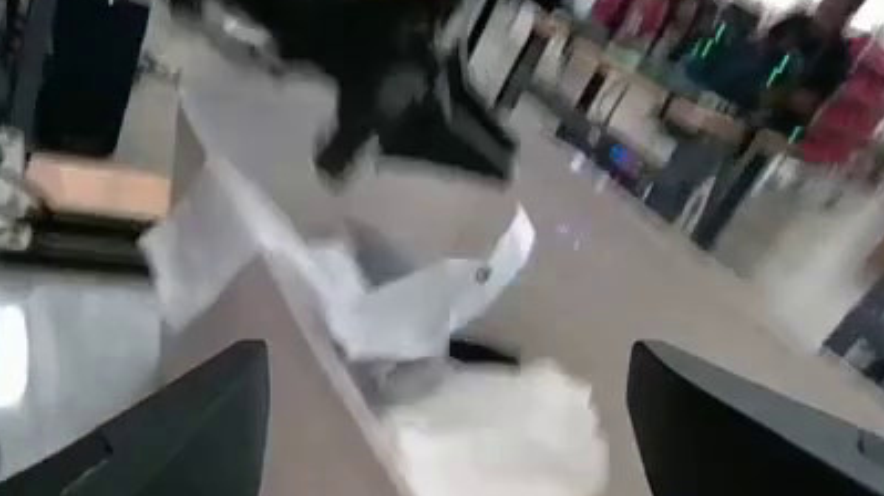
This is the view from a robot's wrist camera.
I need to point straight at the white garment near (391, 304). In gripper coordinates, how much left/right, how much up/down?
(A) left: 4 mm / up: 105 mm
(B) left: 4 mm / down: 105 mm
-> (B)
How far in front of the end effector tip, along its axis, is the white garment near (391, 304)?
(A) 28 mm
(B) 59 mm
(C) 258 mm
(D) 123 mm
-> (C)
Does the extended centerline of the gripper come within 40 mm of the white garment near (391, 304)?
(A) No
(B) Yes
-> (A)
